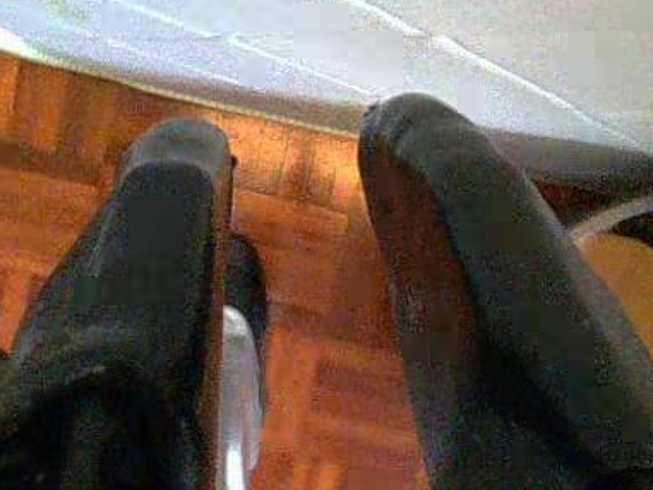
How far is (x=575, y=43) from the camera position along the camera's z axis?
0.201m

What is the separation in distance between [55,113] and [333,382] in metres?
0.402

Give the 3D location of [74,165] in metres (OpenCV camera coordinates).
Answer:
(-0.262, -0.083, 0.707)

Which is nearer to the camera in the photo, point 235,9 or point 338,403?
point 235,9

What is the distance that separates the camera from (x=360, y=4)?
209mm

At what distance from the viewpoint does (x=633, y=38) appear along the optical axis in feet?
0.606

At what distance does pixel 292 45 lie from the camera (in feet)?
0.995

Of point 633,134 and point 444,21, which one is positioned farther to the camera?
point 633,134

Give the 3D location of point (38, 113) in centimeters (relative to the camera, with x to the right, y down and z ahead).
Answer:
(-30.0, -13.6, 70.3)

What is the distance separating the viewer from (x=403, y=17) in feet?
0.701

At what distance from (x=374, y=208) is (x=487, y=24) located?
11.5 centimetres

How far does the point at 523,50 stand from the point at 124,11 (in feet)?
0.650

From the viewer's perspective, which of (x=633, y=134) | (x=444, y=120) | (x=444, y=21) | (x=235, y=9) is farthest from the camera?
(x=633, y=134)

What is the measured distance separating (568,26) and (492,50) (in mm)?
47

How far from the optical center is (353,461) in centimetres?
74.3

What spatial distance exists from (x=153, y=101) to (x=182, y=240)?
668 mm

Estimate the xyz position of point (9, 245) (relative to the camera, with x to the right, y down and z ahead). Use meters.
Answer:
(-0.335, 0.001, 0.718)

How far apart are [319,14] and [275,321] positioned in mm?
516

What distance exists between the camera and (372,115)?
118 millimetres

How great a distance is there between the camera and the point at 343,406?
0.733m

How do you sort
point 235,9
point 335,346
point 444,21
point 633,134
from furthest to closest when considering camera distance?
point 335,346 → point 633,134 → point 235,9 → point 444,21

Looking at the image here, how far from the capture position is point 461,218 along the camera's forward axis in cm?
6.8

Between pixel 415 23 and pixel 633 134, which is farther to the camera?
pixel 633 134
